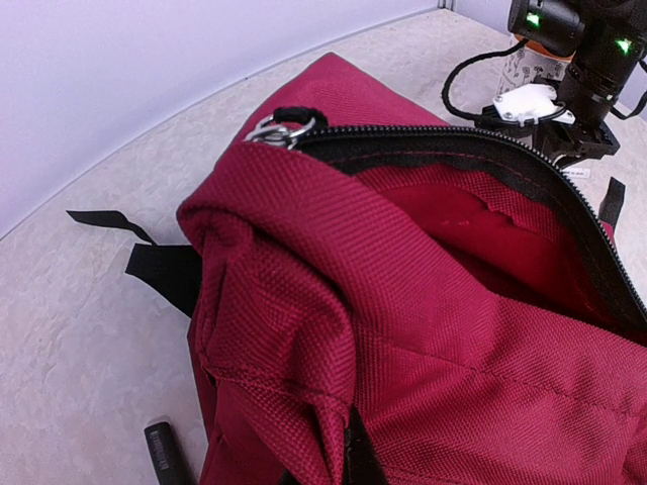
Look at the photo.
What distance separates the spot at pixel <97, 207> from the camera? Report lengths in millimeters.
It's about 388 millimeters away.
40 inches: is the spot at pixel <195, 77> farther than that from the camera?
No
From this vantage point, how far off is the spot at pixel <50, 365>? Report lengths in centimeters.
Around 27.7 centimeters.
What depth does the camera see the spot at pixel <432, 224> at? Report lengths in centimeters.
12.6 centimeters.
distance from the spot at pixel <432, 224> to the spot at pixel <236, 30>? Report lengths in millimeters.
Roughly 505 millimeters.
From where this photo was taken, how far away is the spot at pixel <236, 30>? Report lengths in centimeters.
Roughly 47.3 centimeters.
